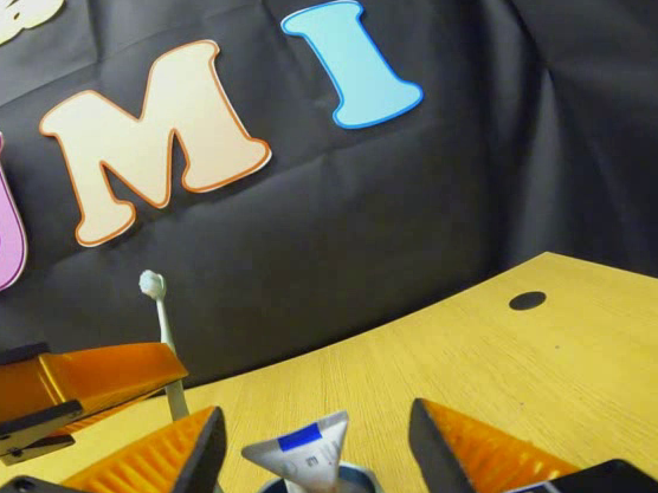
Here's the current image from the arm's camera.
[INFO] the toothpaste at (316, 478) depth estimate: 12.6 cm
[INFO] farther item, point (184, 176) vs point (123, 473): point (184, 176)
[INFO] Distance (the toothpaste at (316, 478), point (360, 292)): 50.1 cm
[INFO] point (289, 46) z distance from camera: 64.7 cm
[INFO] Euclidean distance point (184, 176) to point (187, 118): 12.7 cm
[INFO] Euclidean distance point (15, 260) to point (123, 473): 68.2 cm
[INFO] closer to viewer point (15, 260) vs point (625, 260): point (15, 260)
